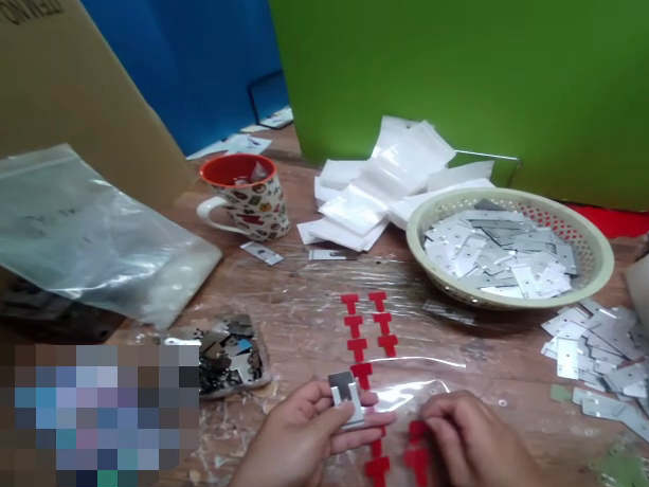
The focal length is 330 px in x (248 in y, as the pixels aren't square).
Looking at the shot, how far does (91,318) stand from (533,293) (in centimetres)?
45.8

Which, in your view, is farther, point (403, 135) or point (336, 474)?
point (403, 135)

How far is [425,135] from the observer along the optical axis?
50.6 cm

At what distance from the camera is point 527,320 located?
0.343 m

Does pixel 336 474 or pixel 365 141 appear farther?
pixel 365 141

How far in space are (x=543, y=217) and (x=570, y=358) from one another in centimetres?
24.3

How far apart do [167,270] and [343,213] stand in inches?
9.02

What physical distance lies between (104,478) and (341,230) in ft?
1.324

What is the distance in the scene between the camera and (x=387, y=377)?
1.031ft

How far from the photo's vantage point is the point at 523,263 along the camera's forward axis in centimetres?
34.9

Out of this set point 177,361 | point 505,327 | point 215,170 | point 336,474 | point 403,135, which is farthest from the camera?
point 403,135

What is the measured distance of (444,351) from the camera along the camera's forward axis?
0.328 meters

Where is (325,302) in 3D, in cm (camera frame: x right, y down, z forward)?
(0.2, 9.5, 40.1)

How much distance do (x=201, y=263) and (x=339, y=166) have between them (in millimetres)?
263

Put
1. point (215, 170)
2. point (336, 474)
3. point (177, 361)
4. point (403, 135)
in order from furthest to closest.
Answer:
1. point (403, 135)
2. point (215, 170)
3. point (177, 361)
4. point (336, 474)

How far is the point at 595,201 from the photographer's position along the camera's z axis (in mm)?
488

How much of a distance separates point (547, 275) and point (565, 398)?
17.7 centimetres

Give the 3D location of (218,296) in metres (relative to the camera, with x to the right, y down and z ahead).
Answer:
(-0.122, 0.086, 0.425)

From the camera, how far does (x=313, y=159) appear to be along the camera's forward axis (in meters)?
0.606

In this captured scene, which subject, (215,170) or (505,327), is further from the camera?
(215,170)

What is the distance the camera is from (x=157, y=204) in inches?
23.16

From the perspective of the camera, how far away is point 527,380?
0.943 ft

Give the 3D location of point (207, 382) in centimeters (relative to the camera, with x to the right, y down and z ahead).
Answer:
(-10.6, 16.9, 31.0)
